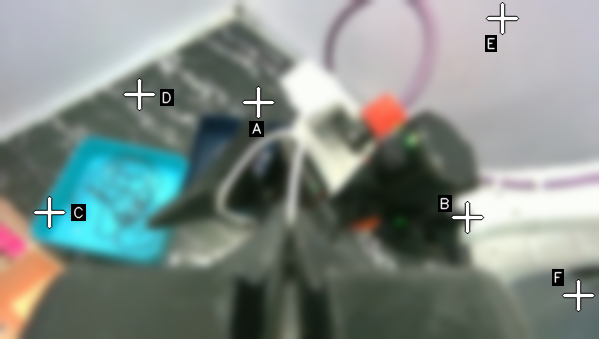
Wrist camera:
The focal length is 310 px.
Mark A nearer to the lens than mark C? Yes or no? no
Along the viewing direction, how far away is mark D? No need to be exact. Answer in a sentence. That's 26 inches.
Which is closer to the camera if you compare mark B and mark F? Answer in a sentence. Mark B is closest.
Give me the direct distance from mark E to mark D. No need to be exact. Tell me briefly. roughly 27 inches
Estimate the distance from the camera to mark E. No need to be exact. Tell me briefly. Estimated at 19 inches.
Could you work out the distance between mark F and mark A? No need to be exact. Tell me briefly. Roughly 31 inches.
